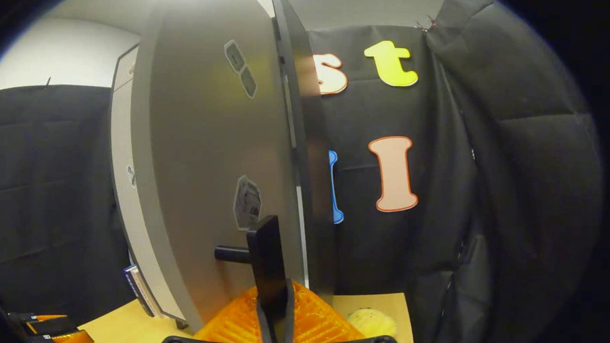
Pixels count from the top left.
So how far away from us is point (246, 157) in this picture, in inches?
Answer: 6.4 inches
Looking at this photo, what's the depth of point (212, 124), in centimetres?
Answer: 12.2 centimetres
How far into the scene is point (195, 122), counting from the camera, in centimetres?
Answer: 10.7 centimetres
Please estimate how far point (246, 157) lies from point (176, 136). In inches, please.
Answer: 2.9 inches
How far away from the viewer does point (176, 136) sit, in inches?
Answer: 3.6 inches
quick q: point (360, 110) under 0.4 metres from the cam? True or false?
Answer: False
